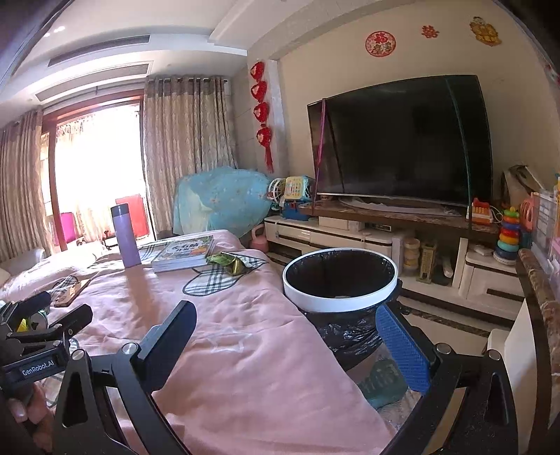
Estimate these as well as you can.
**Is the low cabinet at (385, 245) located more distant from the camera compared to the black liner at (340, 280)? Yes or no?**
yes

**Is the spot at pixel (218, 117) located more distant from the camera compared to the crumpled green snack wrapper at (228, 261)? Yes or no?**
yes

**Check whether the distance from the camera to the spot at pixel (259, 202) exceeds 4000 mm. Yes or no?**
no

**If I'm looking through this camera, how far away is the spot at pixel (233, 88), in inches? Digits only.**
93.1

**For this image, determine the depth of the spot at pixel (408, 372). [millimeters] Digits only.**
67

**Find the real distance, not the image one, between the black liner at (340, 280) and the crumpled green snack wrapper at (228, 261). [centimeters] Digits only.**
25.3

